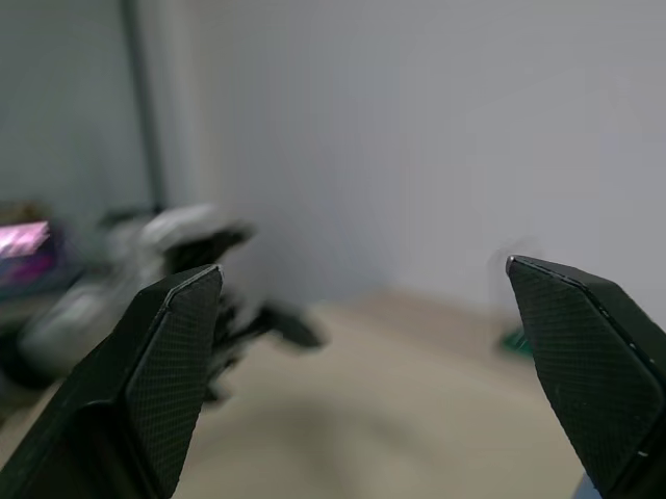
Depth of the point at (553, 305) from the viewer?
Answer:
8 cm
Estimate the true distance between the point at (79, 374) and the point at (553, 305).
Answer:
9 cm
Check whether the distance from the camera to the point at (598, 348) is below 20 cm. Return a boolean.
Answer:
True
